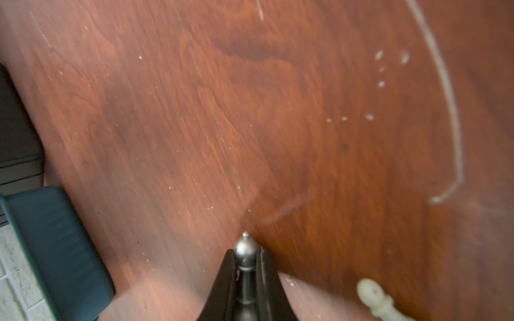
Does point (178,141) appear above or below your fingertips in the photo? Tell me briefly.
Point (178,141) appears above the fingertips in the photo.
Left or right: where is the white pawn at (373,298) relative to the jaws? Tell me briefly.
Relative to my fingers, the white pawn at (373,298) is on my right.
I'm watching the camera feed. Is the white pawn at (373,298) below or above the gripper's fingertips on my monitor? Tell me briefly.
In the image, the white pawn at (373,298) is below the gripper's fingertips.
